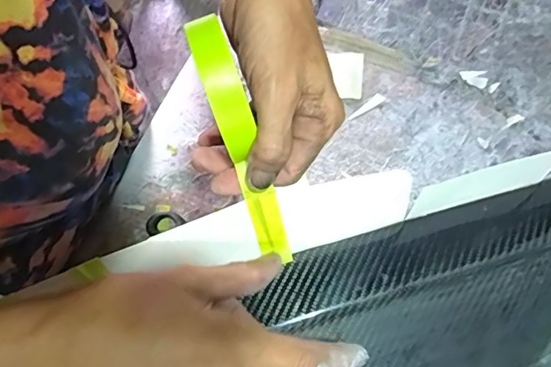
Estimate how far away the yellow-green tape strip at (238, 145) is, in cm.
27.5
